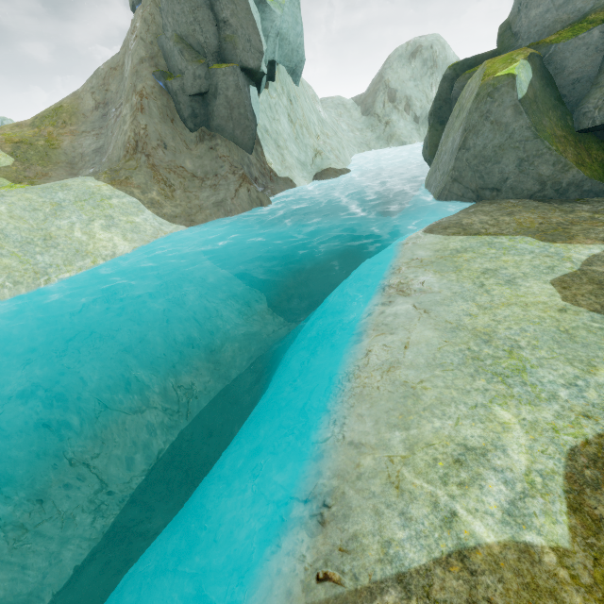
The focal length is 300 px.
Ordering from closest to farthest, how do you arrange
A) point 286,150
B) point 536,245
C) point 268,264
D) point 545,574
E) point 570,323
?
point 545,574 → point 570,323 → point 536,245 → point 268,264 → point 286,150

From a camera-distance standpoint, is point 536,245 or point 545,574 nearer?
point 545,574

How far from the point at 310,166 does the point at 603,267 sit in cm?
2330

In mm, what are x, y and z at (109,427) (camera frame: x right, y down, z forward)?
(-7269, 4733, 11430)

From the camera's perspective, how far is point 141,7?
835 inches

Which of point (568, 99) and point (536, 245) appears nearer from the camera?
point (536, 245)

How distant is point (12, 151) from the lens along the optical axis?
68.8ft

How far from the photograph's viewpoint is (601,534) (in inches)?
123

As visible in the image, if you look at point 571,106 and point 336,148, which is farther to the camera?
point 336,148

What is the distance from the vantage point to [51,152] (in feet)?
72.4

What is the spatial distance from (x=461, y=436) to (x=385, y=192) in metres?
38.3

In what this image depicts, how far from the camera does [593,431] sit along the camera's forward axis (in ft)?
13.5

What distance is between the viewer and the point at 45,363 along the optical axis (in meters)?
11.2

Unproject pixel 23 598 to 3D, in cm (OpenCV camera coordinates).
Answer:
(-765, 814, 828)

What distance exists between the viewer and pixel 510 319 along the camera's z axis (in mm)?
6445

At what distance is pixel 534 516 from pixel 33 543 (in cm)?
1263

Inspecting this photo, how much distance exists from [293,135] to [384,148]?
2017 centimetres

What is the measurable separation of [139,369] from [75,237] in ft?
25.1

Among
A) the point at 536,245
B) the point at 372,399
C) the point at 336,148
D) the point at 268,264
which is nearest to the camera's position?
the point at 372,399

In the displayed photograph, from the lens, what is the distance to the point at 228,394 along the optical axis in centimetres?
1317

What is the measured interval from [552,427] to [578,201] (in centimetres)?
1248

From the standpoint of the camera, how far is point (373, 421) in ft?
16.0

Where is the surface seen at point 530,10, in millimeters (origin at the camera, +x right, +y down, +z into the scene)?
(9887, -12578, 13047)
